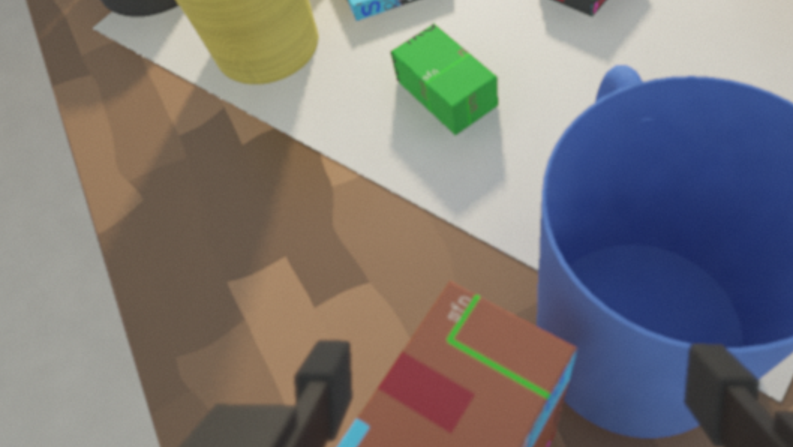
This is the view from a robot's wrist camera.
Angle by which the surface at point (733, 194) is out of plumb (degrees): 1
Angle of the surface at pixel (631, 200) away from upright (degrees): 1
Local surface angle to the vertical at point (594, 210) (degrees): 1
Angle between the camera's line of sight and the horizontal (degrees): 58
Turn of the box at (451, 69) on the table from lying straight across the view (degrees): 54
